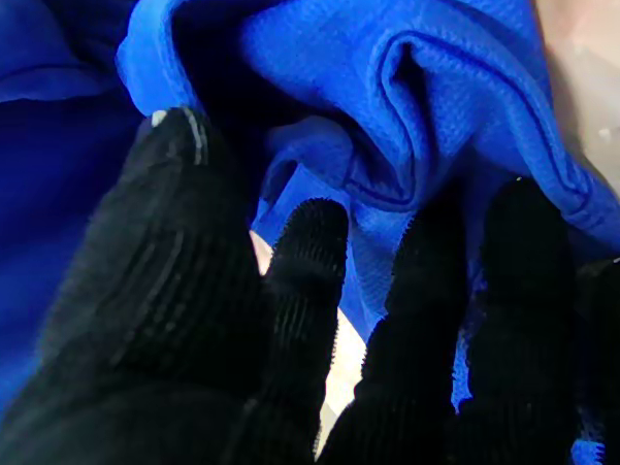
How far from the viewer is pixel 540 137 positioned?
107mm

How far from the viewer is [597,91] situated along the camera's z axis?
10.2 centimetres

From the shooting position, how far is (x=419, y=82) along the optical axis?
0.378 feet

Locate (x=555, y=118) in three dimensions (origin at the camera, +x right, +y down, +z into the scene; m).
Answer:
(0.051, -0.024, 0.114)

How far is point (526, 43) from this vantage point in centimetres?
10.6

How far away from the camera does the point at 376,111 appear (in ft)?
0.38

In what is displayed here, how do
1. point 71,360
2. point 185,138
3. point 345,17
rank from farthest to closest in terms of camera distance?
point 345,17
point 185,138
point 71,360

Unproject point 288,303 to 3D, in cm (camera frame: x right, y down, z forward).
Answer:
(-0.4, 1.5, 12.5)

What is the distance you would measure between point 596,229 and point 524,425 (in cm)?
4.3

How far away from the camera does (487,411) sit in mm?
105

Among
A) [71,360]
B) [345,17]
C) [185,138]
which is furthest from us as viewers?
[345,17]

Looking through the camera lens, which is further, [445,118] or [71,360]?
[445,118]

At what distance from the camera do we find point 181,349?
63 mm

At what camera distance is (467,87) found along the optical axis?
0.11m

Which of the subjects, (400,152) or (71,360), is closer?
(71,360)

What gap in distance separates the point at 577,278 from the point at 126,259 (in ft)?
0.32

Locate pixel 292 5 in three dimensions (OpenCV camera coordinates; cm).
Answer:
(-0.4, -4.7, 11.5)

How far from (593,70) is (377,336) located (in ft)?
0.23

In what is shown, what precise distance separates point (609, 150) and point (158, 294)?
9.0 centimetres

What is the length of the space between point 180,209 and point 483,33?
6.7 cm

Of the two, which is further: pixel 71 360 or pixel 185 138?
pixel 185 138

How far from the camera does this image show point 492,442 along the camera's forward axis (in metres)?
0.10
